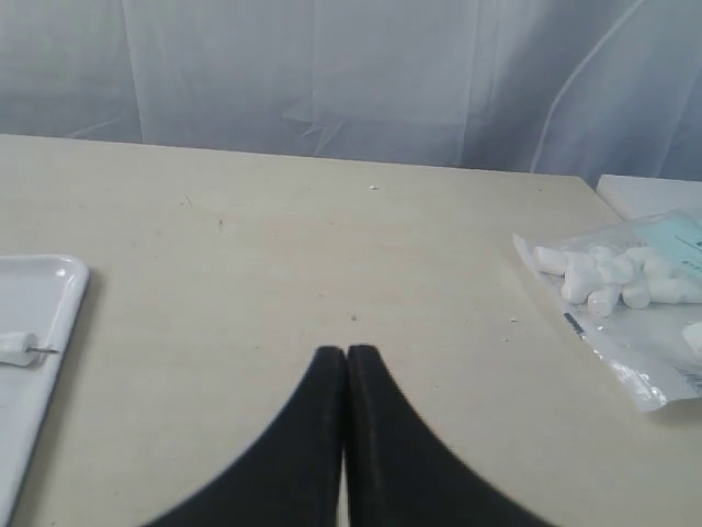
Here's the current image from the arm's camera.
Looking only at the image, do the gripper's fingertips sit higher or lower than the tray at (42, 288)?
lower
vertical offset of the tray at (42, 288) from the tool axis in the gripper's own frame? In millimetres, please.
105 down
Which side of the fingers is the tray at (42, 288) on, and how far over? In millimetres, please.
228 left
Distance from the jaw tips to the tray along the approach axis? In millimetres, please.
275
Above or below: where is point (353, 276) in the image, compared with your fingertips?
above
